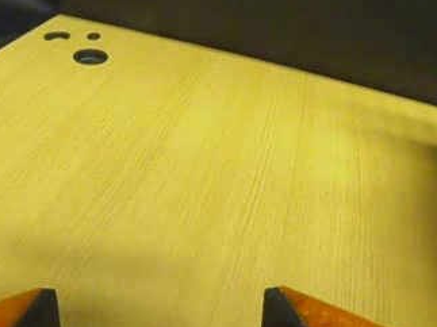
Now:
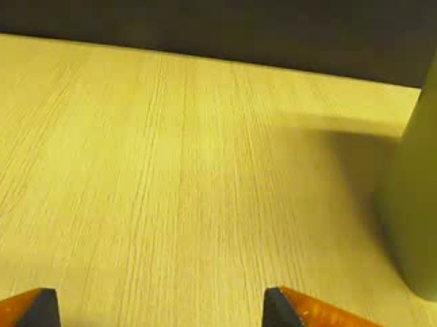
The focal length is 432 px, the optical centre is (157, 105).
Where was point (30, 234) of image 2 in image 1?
[141, 225]
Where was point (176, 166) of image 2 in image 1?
[288, 178]
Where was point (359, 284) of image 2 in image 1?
[436, 314]
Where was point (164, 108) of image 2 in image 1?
[283, 121]
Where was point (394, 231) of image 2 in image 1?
out of view
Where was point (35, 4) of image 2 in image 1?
[169, 5]
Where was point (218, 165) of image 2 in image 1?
[328, 182]
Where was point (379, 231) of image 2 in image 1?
out of view
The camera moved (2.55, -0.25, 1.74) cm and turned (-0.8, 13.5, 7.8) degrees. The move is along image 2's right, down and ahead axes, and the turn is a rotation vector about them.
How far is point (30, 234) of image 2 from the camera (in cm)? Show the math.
In image 1: (141, 225)
Lens distortion: too large to triangulate
Estimated depth ≈ 36.4 cm
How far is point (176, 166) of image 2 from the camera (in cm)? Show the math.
In image 1: (288, 178)
Lens distortion: too large to triangulate
Estimated depth ≈ 47.7 cm
